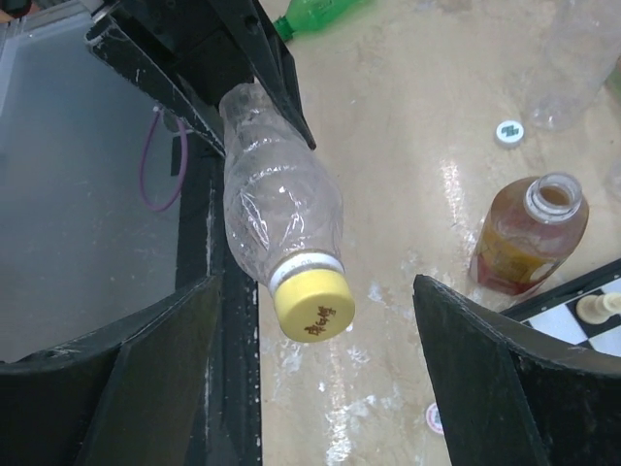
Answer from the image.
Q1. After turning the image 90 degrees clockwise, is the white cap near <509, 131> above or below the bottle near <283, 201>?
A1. below

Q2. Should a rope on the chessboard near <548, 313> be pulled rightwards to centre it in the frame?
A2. no

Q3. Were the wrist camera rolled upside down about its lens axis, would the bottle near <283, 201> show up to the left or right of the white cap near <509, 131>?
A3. right

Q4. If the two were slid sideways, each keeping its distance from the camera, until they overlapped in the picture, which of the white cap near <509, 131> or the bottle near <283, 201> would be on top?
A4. the bottle

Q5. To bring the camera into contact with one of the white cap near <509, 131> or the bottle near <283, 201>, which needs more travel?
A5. the white cap

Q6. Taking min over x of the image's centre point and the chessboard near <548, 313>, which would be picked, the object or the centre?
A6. the centre

